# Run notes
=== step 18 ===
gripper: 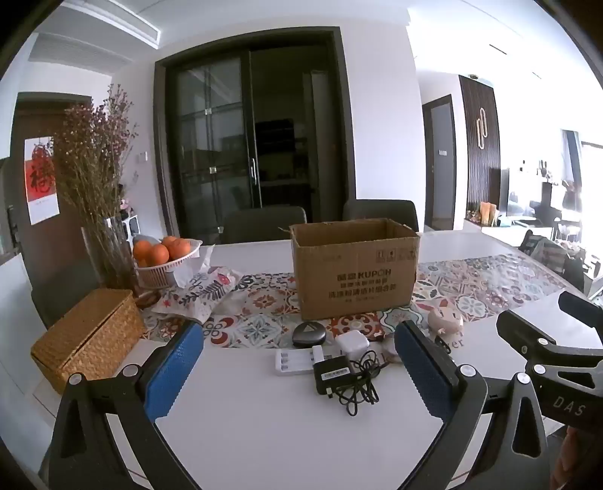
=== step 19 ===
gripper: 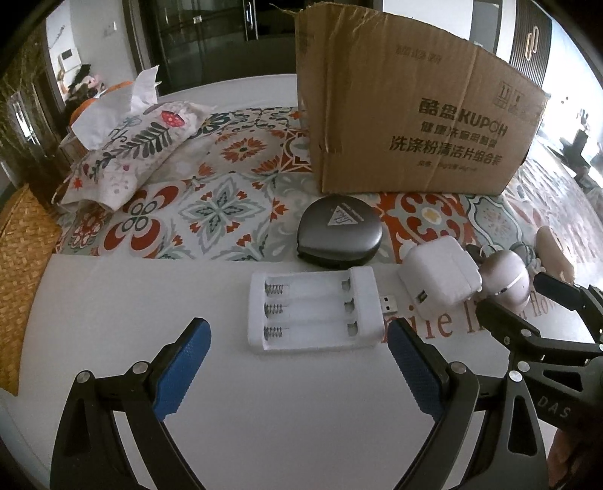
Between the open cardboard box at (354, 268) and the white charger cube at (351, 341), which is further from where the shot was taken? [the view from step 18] the open cardboard box
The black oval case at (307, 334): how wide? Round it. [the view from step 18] about 6 cm
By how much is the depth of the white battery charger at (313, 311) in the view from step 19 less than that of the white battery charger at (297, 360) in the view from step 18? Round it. 20 cm
